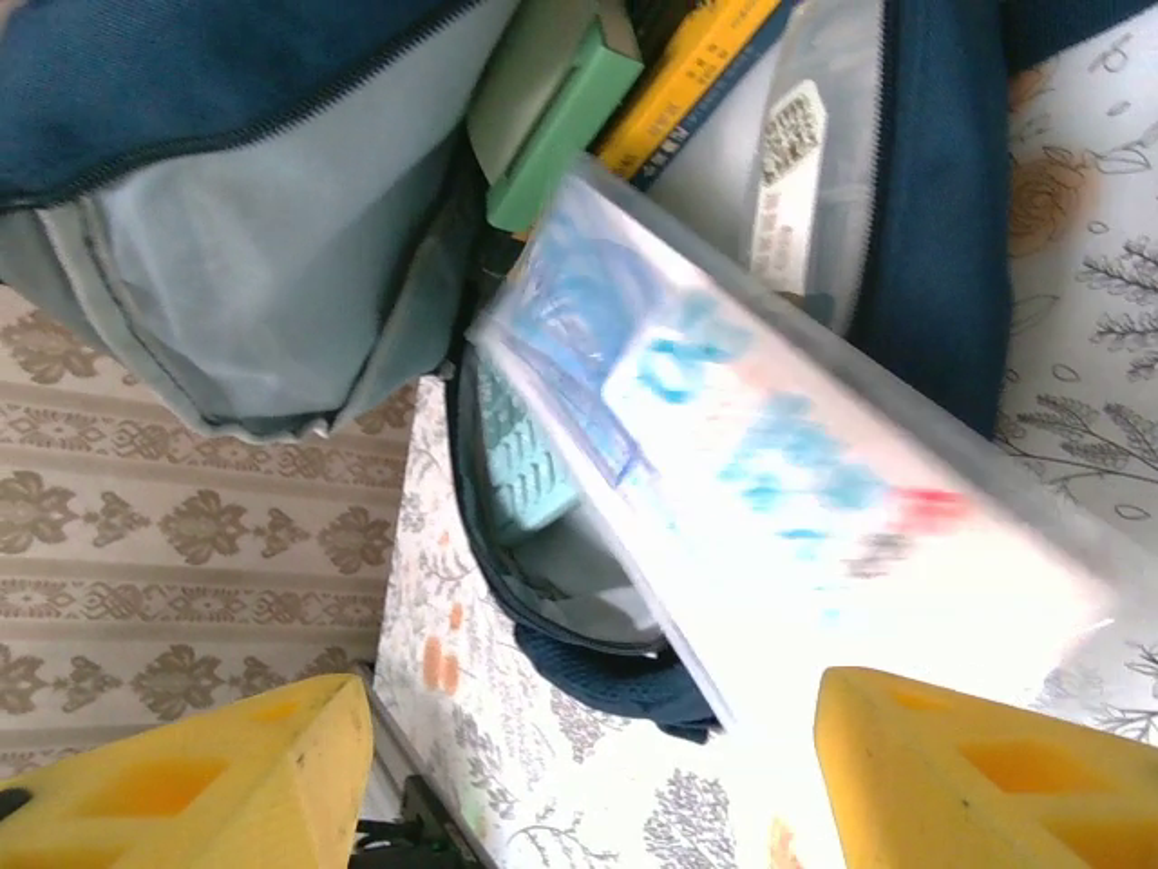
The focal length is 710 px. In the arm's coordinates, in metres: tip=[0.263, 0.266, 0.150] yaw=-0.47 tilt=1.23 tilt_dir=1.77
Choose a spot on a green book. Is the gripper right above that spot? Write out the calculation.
Green book: at (601, 67)
Going straight down, the gripper lands at: (1116, 701)
Offset right in the image: about -0.056 m
Offset up in the image: about 0.198 m
Image right, in the arm's axes = (cos(yaw), sin(yaw)) = (cos(-0.47), sin(-0.47)) = (0.892, -0.453)
Image up, in the arm's axes = (-sin(yaw), cos(yaw)) = (0.453, 0.892)
Move = offset right * image right + offset up * image up = -0.056 * (0.892, -0.453) + 0.198 * (0.453, 0.892) = (0.040, 0.202) m
New position = tip + move = (0.263, 0.266) + (0.040, 0.202) = (0.303, 0.468) m
Distance to move = sqrt(0.040^2 + 0.202^2) = 0.206 m
Lined up (within 0.02 m)? 0.206 >= 0.02, so no
